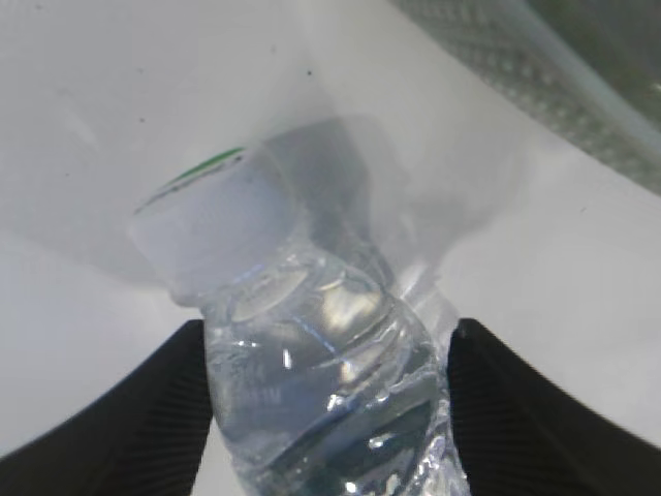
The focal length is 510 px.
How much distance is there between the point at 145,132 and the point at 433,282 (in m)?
0.089

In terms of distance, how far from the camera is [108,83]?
0.378ft

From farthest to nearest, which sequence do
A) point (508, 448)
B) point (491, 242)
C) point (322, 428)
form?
point (491, 242) → point (322, 428) → point (508, 448)

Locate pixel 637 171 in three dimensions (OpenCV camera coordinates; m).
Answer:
(0.089, -0.017, 0.149)

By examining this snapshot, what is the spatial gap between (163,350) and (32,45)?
7.1 centimetres

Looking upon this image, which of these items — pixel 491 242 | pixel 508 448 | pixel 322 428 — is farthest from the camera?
pixel 491 242

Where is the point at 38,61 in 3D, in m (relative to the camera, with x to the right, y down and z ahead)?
(-0.064, -0.036, 0.111)

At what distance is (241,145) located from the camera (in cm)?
12.5

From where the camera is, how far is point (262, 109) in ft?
0.404

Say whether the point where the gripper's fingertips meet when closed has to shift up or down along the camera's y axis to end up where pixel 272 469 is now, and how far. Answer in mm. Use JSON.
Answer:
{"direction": "down", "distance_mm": 30}

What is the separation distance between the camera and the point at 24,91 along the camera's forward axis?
0.113 metres

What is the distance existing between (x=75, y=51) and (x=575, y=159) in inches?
5.12

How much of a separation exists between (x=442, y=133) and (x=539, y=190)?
35mm

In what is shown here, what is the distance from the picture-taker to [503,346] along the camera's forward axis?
0.335 ft

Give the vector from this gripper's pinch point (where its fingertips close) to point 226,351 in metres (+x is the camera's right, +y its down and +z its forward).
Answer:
(-0.025, 0.005, 0.003)

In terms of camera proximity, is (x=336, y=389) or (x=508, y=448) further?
(x=336, y=389)

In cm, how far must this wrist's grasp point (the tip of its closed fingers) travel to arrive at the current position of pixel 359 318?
1.2

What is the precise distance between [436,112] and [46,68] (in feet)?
0.301

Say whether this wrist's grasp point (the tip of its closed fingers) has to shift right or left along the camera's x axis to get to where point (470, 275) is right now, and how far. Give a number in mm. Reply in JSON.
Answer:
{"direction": "right", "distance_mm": 42}

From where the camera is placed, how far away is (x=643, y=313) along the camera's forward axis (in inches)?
6.65

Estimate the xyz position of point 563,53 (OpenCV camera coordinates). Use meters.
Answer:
(0.059, -0.045, 0.130)

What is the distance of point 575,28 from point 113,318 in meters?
0.140

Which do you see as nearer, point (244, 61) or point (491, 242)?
point (244, 61)

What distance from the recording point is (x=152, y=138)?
0.397 feet

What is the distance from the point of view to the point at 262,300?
0.128 meters

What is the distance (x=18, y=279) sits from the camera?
0.127 meters

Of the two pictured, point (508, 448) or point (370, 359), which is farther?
point (370, 359)
